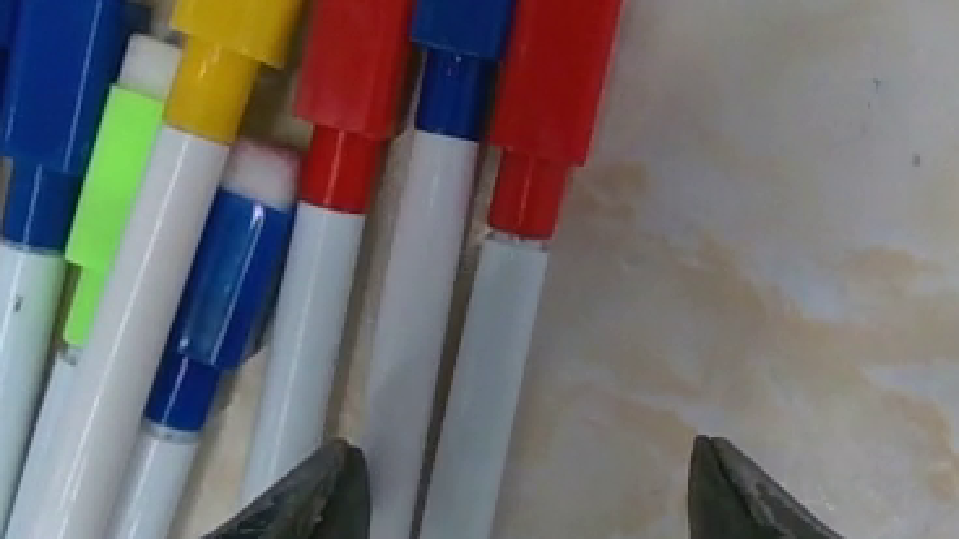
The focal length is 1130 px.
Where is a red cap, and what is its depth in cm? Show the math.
Position in the image: (569, 3)
Opposite edges: (496, 94), (595, 115)
Size in pixels = √((595 - 496)² + (115 - 94)²) = 101 px
True size ≈ 1.3 cm
Distance = focal length × true size / size in pixels = 1130 × 1.3 / 101 = 14.5 cm
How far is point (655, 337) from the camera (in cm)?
15.8
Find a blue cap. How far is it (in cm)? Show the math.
Position in the image: (230, 282)
Opposite edges: (182, 430), (258, 203)
Size in pixels = √((258 - 182)² + (430 - 203)²) = 239 px
True size ≈ 3.3 cm
Distance = focal length × true size / size in pixels = 1130 × 3.3 / 239 = 15.6 cm
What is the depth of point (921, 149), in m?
0.154
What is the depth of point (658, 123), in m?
0.154
